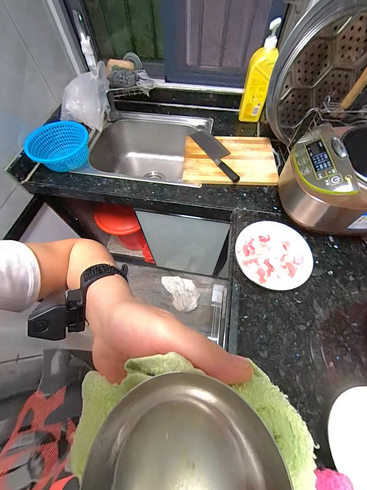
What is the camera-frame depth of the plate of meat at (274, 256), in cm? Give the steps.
Edges: (235, 256), (312, 256)
True size across the view ≈ 21.1 cm
Size in pixels = 312 − 235 = 77 px
Focal length ≈ 190 px
Depth = focal length × true size / size in pixels = 190 × 21.1 / 77 = 52.1 cm
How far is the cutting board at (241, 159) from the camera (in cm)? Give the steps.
Edges: (183, 160), (275, 162)
True size across the view ≈ 33.5 cm
Size in pixels = √((275 − 183)² + (162 − 160)²) = 92 px
Depth = focal length × true size / size in pixels = 190 × 33.5 / 92 = 69.2 cm
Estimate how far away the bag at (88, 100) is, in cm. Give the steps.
Edges: (101, 60), (101, 132)
True size across the view ≈ 26.4 cm
Size in pixels = 132 − 60 = 72 px
Depth = focal length × true size / size in pixels = 190 × 26.4 / 72 = 69.7 cm
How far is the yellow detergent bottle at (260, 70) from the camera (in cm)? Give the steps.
Edges: (275, 19), (245, 122)
True size across the view ≈ 38.9 cm
Size in pixels = √((275 − 245)² + (122 − 19)²) = 107 px
Depth = focal length × true size / size in pixels = 190 × 38.9 / 107 = 69.1 cm
